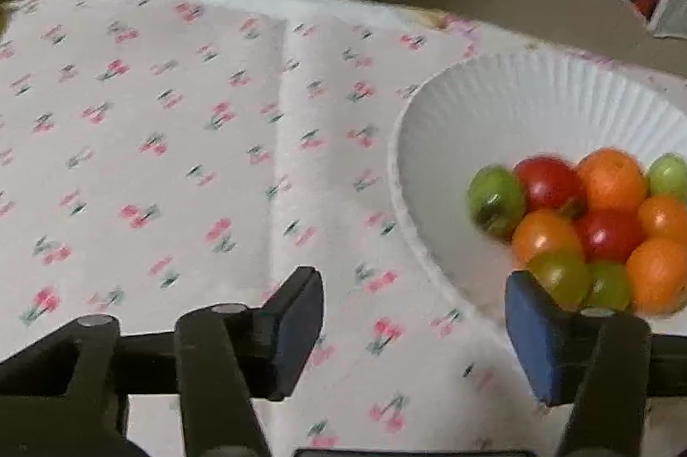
To get to the white ribbed plate at column 504, row 108 in this view, which way must the cherry-print cloth at column 144, row 156 slide, left or right?
(A) left
(B) right
Answer: B
Is the green fruit at column 495, row 194 too broad to fit between fingers with a 13 mm opening?
(A) Yes
(B) No
Answer: A
To get to the green fruit at column 495, row 194, must the cherry-print cloth at column 144, row 156 move right or left in the picture?
(A) left
(B) right
Answer: B
